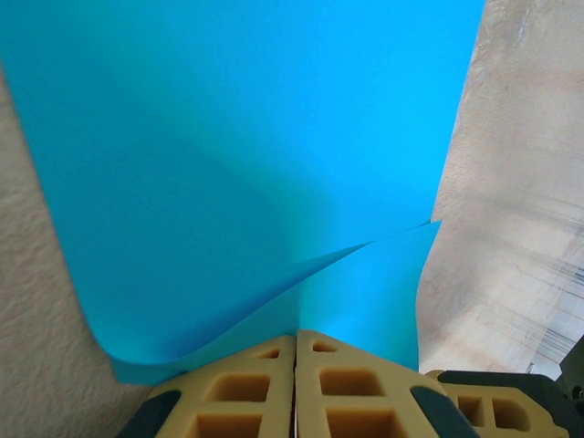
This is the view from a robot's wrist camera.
Guess how far the sheet at (x=246, y=155) is from the lens. I need it in centimetres. No need to be exact. Leave out the unit. -> 6
Looking at this photo, what's the depth of pixel (x=464, y=354)? I need it in centimetres. No need to be exact. Leave out the unit. -> 23
what is distance of pixel (x=503, y=393) to the camera
I need it in centimetres. No need to be exact. Leave out the unit. -> 12
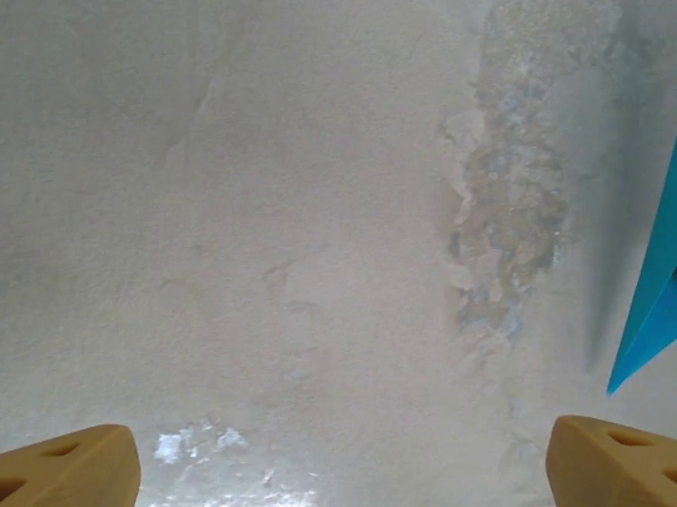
Guess how far pixel (x=672, y=0) is from the lens. I need it in centimetres. No need to be exact. Leave out the unit. -> 29
Looking at this photo, what's the depth of pixel (x=513, y=66)? I need it in centimetres. No need to be exact. Leave out the unit. -> 22
what is distance of pixel (x=318, y=296) to the camera
I need it in centimetres. No need to be exact. Leave out the unit. -> 17
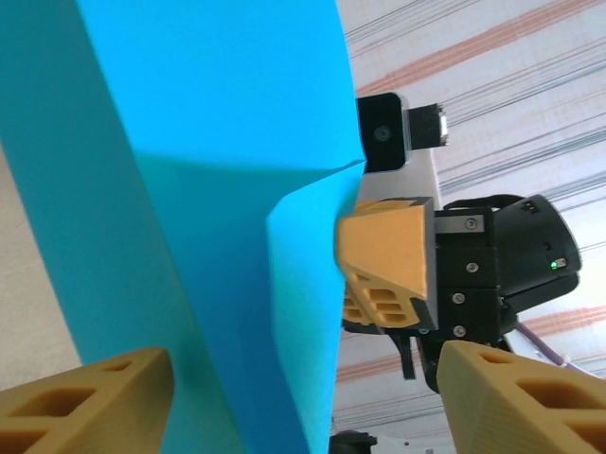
Guess how far pixel (x=341, y=127) is from the lens. I need it in centimetres. No need to be exact. Leave out the unit. -> 13
Looking at this photo, what's the depth of pixel (x=512, y=306)? I need it in centimetres. No need to be exact. Leave out the unit. -> 26
what is distance of pixel (x=24, y=399) to the camera
I need it in centimetres. No need to be exact. Leave out the unit. -> 7
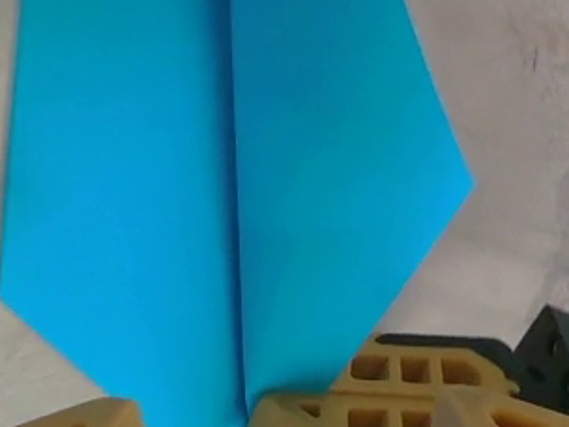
Guess how far the paper plane at (x=171, y=105) is from the lens. I need it in centimetres. No need to be exact. Leave out the unit. -> 14
Looking at this photo, what's the depth of pixel (x=350, y=128)? I need it in centimetres. No need to be exact. Leave out the unit. -> 14
what is distance of pixel (x=506, y=19) to the camera
I need it in centimetres. No need to be exact. Leave out the unit. -> 29
